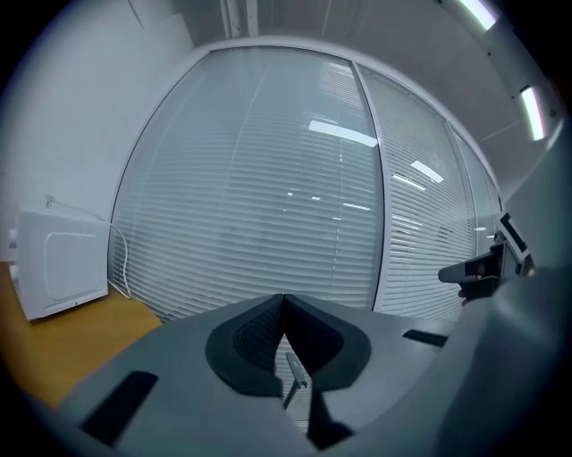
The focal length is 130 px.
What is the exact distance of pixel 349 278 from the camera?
0.350m

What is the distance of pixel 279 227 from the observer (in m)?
0.352

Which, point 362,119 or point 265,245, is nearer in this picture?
point 265,245

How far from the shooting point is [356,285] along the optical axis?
1.148 feet

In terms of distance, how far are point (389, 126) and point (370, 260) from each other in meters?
0.582

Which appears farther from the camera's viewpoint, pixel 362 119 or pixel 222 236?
pixel 362 119

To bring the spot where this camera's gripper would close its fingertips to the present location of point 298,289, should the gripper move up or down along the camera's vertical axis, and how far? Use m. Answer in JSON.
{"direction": "down", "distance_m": 0.110}

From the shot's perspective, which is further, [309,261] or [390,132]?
[390,132]

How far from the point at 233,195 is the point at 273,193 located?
0.111 m

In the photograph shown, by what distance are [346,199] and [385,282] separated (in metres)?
0.297

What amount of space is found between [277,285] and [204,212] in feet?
0.924

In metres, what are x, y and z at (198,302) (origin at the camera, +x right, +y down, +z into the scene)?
(-0.247, 0.211, 0.319)

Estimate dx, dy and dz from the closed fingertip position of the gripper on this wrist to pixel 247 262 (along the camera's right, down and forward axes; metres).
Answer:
(-0.108, 0.037, 0.228)

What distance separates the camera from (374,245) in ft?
1.194

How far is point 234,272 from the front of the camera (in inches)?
13.13

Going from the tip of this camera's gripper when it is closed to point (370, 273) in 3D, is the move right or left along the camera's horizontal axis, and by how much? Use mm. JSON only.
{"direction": "right", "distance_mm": 248}

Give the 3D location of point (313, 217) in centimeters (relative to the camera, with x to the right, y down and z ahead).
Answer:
(7.6, -3.0, 36.0)

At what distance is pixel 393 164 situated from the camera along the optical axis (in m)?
0.396

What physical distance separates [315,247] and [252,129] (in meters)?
0.415

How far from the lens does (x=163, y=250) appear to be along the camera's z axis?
0.323 m

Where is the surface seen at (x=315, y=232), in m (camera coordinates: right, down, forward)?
(0.082, 0.011, 0.356)

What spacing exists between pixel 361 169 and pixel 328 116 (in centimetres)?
23.5

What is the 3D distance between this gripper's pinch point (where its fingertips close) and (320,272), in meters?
0.261

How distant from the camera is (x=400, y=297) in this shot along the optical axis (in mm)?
359

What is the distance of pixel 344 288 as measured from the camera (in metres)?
0.347
